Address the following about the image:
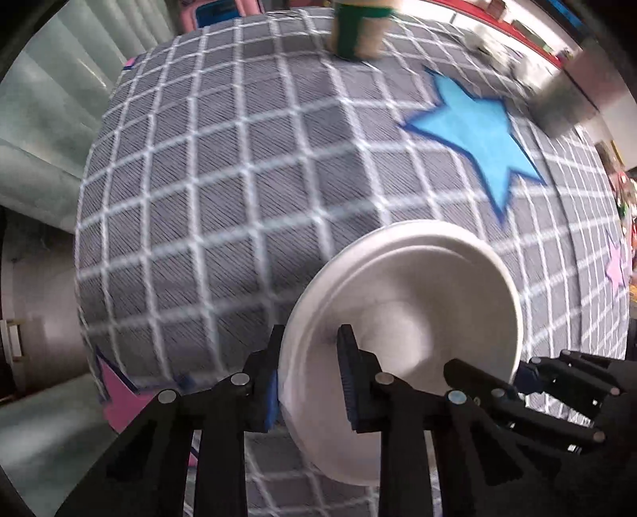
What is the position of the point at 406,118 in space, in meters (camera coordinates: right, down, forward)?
(0.071, -0.116, 0.152)

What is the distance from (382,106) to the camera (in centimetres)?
15.2

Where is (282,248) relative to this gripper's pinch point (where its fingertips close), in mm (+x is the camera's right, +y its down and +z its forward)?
(-18, -46, 8)

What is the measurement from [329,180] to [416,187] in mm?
58

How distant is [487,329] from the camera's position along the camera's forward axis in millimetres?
118

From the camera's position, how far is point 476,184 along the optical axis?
15.0 cm

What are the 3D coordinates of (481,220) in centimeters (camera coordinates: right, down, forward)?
(12.3, -3.6, 14.6)

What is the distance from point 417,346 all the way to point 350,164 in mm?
121

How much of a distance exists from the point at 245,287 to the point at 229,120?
122 millimetres

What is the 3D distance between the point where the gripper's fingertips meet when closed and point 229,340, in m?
0.049

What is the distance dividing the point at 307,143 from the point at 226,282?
4.02 inches

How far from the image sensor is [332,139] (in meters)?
0.147

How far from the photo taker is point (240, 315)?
13.4 cm

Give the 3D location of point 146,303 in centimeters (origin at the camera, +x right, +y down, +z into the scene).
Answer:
(-11.0, 2.3, 13.2)

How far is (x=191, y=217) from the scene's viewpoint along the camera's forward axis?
139 millimetres

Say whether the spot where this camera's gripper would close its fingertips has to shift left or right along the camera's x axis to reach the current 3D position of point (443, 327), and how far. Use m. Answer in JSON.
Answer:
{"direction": "right", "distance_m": 0.080}

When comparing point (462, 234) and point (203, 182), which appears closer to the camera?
point (462, 234)

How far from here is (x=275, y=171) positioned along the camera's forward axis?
5.65 inches

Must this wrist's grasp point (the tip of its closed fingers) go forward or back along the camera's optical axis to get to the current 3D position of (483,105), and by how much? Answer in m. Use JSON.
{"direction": "forward", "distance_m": 0.032}

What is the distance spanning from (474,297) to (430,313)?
1.15 inches

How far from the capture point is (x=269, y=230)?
0.458 ft

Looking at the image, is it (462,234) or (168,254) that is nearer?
(462,234)

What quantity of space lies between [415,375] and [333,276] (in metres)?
0.090

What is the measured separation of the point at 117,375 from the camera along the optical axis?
118mm
